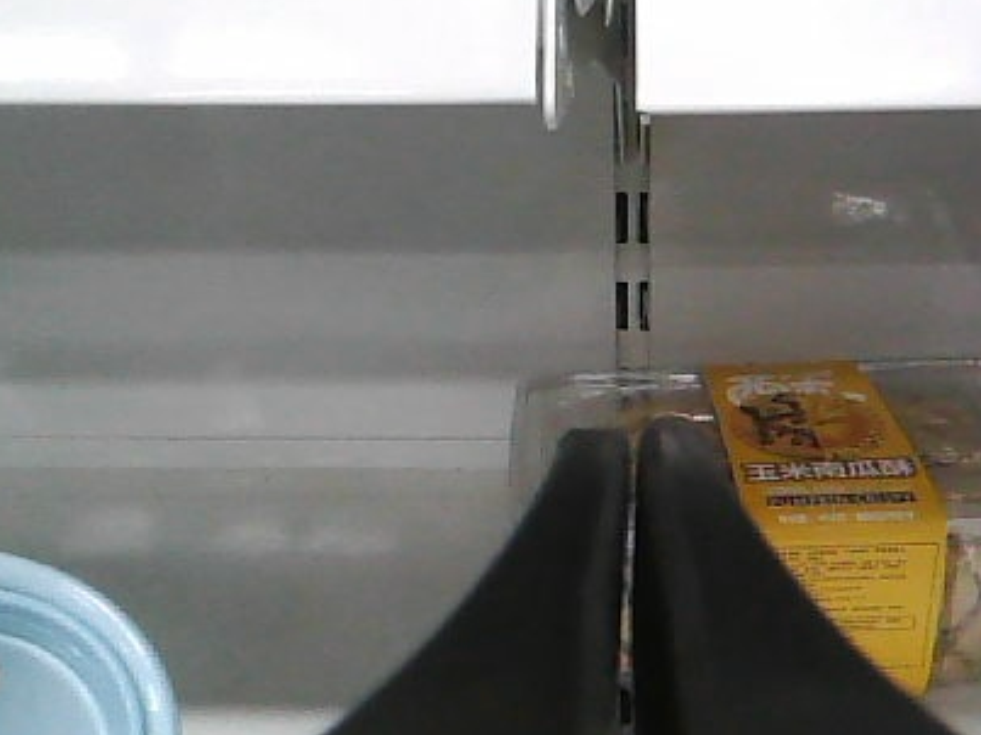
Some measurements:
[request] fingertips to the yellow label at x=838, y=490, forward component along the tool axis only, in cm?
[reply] 26.9 centimeters along the approach axis.
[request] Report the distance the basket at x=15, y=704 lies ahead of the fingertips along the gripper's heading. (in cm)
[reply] Approximately 13.1 centimeters.
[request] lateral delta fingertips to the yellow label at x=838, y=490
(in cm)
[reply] It's 7.7 centimeters right.
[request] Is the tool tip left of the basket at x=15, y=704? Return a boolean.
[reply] false
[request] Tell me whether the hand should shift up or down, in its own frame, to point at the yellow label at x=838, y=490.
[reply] You'd move down.
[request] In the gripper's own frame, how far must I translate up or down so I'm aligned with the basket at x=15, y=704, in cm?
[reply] It's 14.7 centimeters down.
